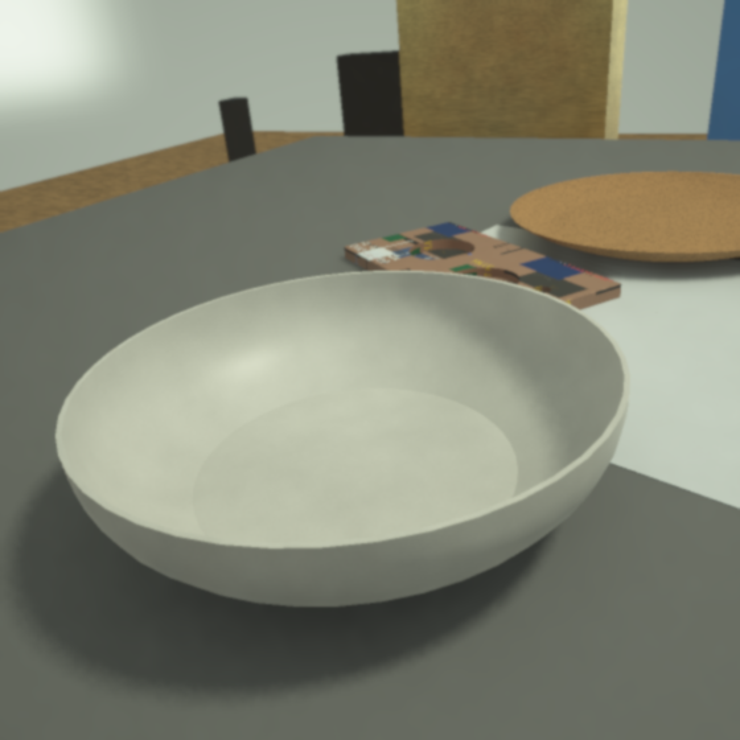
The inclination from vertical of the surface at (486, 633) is 90°.
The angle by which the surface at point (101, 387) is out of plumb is 6°.
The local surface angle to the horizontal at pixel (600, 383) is 70°.
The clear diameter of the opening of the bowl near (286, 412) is 188 mm.
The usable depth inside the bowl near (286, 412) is 44 mm.
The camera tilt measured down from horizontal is 27°.
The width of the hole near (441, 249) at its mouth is 46 mm.
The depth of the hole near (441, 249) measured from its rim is 7 mm.
